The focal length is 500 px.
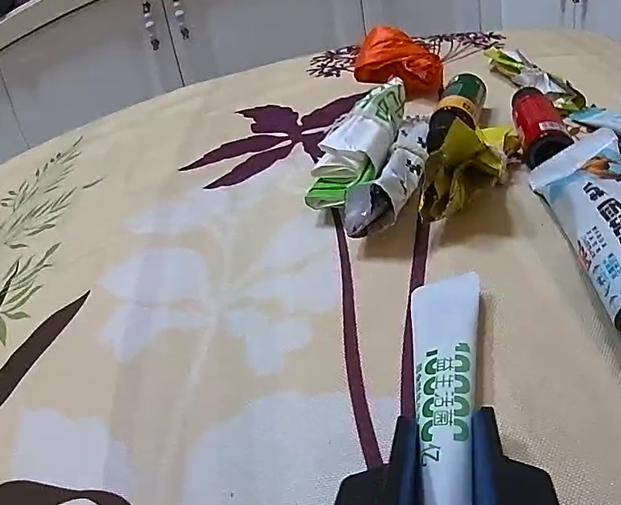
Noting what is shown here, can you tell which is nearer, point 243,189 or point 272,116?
point 243,189

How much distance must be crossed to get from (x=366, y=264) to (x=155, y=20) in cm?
103.3

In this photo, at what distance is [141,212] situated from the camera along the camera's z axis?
0.262 meters

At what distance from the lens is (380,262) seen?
18.2 centimetres

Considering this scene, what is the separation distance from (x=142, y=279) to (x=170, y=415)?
0.079 m

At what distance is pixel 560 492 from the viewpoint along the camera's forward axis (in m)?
0.097

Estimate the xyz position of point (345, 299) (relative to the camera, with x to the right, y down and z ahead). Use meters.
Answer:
(0.012, 0.016, 0.171)

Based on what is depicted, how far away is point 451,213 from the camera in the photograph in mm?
194

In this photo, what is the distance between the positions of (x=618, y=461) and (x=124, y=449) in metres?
0.146

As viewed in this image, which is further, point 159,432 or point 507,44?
point 507,44

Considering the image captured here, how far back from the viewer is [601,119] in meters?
0.220

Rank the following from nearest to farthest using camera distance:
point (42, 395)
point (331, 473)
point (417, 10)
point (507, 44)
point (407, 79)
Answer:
1. point (331, 473)
2. point (42, 395)
3. point (407, 79)
4. point (507, 44)
5. point (417, 10)

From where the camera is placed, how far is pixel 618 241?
4.87 inches

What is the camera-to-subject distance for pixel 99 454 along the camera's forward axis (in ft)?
0.469

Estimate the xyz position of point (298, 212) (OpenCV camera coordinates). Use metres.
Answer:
(-0.006, -0.018, 0.221)

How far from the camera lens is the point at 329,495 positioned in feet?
0.381

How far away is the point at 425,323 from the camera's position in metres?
0.141

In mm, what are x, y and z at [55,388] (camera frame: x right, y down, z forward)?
(-104, 48, 172)

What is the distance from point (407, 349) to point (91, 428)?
112mm

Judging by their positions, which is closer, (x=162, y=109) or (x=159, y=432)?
(x=159, y=432)

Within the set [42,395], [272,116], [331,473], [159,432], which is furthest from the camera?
[272,116]

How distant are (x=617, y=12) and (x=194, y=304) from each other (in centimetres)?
85.0

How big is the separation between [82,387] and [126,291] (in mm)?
50
